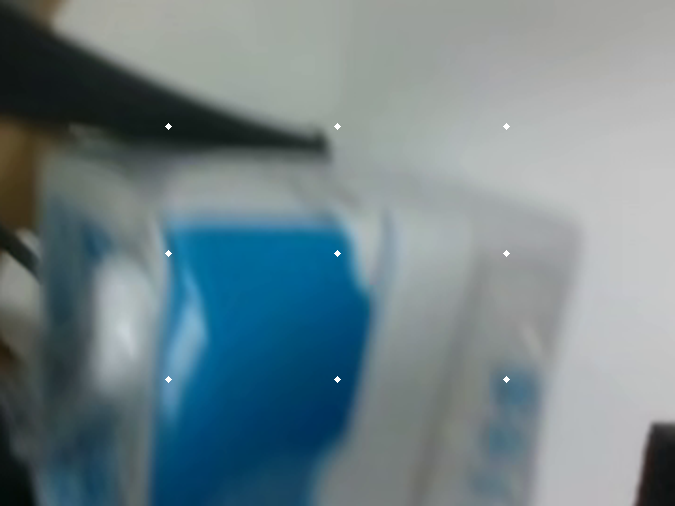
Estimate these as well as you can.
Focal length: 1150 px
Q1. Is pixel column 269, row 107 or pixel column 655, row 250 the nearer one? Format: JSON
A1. {"result": "pixel column 655, row 250"}

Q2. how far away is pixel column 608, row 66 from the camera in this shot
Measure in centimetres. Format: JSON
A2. {"result_cm": 44.1}

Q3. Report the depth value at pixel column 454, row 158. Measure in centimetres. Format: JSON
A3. {"result_cm": 47.8}

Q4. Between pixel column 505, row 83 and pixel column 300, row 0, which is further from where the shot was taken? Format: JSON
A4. {"result": "pixel column 300, row 0"}

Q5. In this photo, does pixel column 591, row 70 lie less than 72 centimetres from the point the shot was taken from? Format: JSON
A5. {"result": true}

